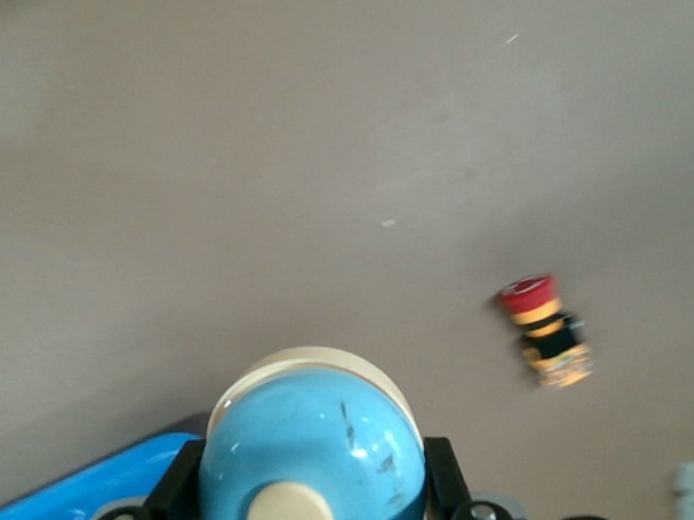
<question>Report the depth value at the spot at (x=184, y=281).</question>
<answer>0.389m</answer>
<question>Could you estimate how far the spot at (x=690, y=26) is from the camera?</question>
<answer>0.405m</answer>
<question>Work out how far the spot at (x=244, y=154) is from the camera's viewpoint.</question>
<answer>0.390m</answer>
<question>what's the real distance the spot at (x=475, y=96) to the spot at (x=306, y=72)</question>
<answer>0.127m</answer>
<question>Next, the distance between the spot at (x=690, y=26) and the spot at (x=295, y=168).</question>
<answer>0.323m</answer>
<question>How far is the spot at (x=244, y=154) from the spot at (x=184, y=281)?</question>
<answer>0.103m</answer>
